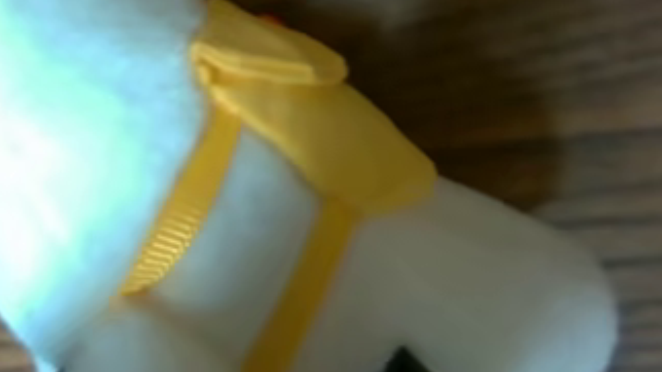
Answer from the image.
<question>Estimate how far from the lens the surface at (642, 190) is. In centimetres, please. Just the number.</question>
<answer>13.1</answer>
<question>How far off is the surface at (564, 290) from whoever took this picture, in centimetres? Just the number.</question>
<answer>10.3</answer>
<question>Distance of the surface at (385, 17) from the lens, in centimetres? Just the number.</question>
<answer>12.0</answer>
